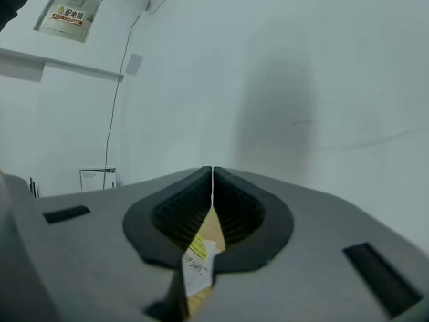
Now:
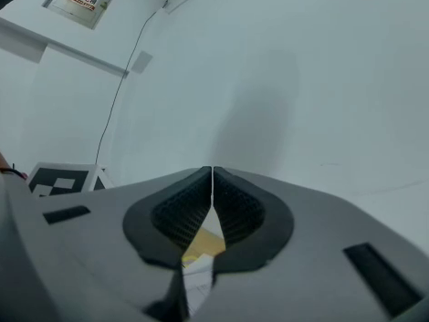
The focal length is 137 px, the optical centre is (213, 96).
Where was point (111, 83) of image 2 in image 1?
[108, 89]
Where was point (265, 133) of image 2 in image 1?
[240, 104]
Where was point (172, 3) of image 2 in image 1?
[153, 4]
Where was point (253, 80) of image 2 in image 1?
[225, 60]
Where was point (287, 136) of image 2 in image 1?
[259, 102]
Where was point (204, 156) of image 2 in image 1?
[194, 134]
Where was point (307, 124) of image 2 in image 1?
[274, 89]
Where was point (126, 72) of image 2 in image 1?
[121, 76]
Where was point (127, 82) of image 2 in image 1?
[123, 85]
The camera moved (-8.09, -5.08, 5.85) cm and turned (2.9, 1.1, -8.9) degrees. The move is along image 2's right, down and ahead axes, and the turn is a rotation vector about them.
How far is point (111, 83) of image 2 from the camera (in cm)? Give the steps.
In image 1: (108, 89)
Lens distortion: too large to triangulate
Estimated depth: about 96.7 cm
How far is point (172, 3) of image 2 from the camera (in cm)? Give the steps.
In image 1: (153, 4)
Lens distortion: too large to triangulate
Estimated depth: about 121.8 cm
